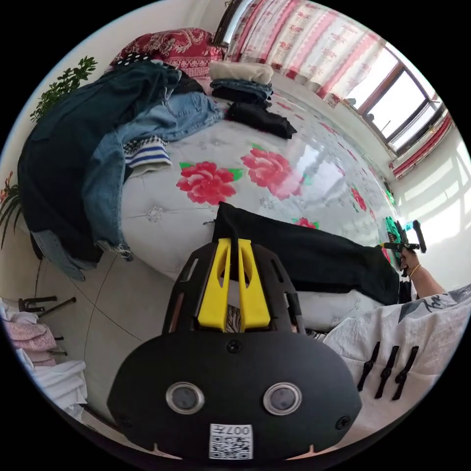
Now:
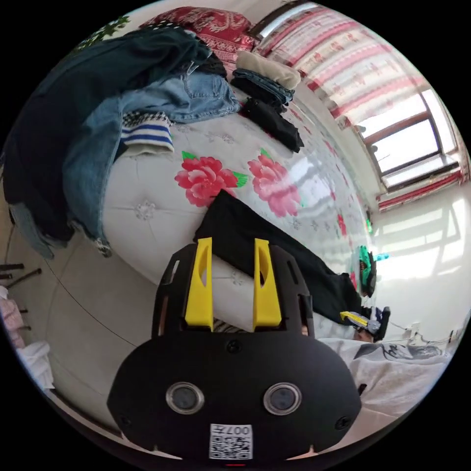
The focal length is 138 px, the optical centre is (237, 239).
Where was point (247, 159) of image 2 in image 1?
[240, 156]
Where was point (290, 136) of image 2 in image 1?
[279, 126]
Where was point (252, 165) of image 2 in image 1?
[245, 159]
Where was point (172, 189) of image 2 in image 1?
[175, 193]
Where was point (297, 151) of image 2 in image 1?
[290, 137]
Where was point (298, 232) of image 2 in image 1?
[307, 210]
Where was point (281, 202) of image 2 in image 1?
[283, 186]
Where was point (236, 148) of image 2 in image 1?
[228, 149]
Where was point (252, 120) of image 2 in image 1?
[239, 122]
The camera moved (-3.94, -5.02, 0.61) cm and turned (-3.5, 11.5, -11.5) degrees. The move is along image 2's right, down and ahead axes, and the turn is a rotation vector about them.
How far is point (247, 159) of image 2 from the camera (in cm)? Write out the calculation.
In image 1: (240, 156)
Lens distortion: too large to triangulate
Depth ≈ 34.6 cm
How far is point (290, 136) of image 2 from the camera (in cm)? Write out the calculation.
In image 1: (279, 126)
Lens distortion: too large to triangulate
Depth ≈ 45.4 cm
